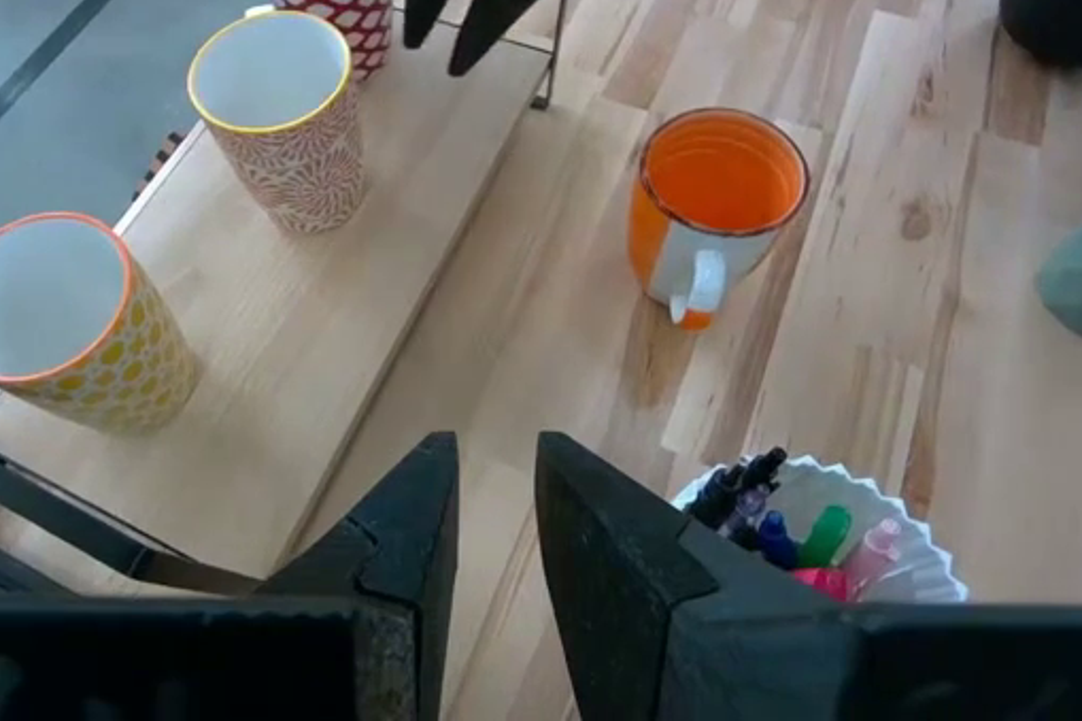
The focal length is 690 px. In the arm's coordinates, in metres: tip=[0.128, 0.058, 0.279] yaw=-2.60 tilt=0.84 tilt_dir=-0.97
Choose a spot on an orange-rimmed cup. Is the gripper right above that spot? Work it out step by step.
Orange-rimmed cup: pixel (723, 181)
Where the gripper would land: (501, 633)
Gap right in the picture ~ 0.140 m
Gap up in the picture ~ 0.237 m
Picture right, in the arm's axes = (cos(yaw), sin(yaw)) = (cos(-2.60), sin(-2.60)) = (-0.857, -0.516)
Picture up, in the arm's axes = (-sin(yaw), cos(yaw)) = (0.516, -0.857)
Move = gap right * picture right + gap up * picture up = 0.140 * (-0.857, -0.516) + 0.237 * (0.516, -0.857) = (0.002, -0.275) m
Goal = tip + move = (0.128, 0.058) + (0.002, -0.275) = (0.130, -0.217) m
Distance to move = sqrt(0.002**2 + (-0.275)**2) = 0.275 m
Lined up (within 0.02 m)? 0.275 >= 0.02, so no
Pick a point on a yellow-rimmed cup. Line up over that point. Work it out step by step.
Yellow-rimmed cup: pixel (271, 75)
Where the gripper would land: (501, 633)
Gap right in the picture ~ -0.116 m
Gap up in the picture ~ 0.276 m
Picture right, in the arm's axes = (cos(yaw), sin(yaw)) = (cos(-2.60), sin(-2.60)) = (-0.857, -0.516)
Picture up, in the arm's axes = (-sin(yaw), cos(yaw)) = (0.516, -0.857)
Move = gap right * picture right + gap up * picture up = -0.116 * (-0.857, -0.516) + 0.276 * (0.516, -0.857) = (0.242, -0.177) m
Goal = tip + move = (0.128, 0.058) + (0.242, -0.177) = (0.370, -0.119) m
Distance to move = sqrt(0.242**2 + (-0.177)**2) = 0.300 m
Lined up before the move (within 0.02 m)? 0.300 >= 0.02, so no
